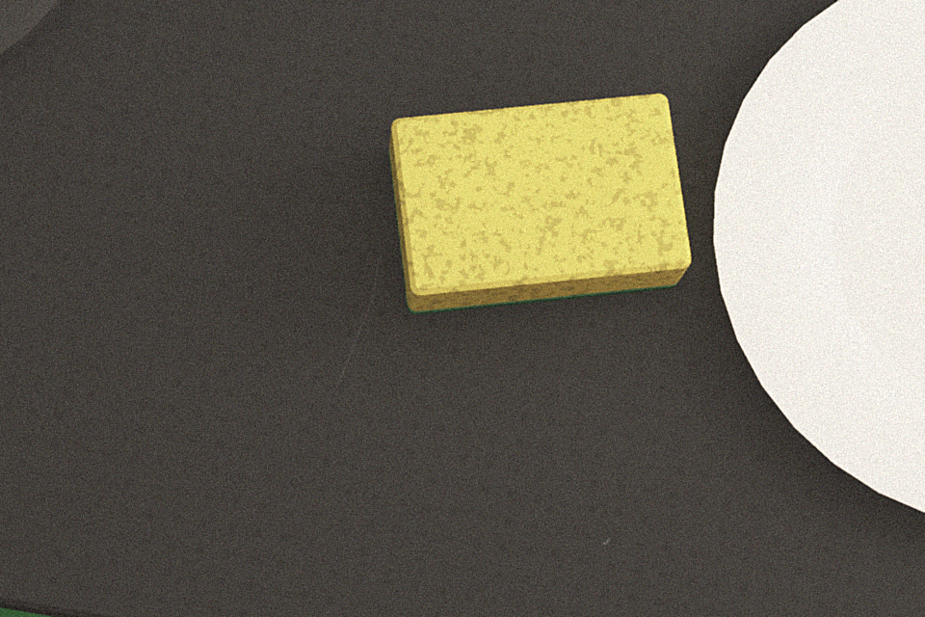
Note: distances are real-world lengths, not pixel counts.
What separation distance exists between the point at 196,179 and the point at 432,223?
104mm

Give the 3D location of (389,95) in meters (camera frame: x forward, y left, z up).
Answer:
(0.921, 0.030, 0.087)

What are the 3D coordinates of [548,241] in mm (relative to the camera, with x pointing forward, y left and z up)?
(873, -34, 26)

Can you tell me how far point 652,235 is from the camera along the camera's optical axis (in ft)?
2.875

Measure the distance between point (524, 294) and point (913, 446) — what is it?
0.166 metres

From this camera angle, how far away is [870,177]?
36.33 inches

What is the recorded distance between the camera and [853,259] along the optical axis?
3.000 ft

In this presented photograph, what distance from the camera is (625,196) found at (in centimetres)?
87.9

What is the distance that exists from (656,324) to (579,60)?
0.116 metres

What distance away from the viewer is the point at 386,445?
88.8 centimetres

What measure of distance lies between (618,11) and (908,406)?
20.3cm

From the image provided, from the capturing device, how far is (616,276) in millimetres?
876

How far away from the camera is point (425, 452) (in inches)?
34.98

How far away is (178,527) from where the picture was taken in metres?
0.875
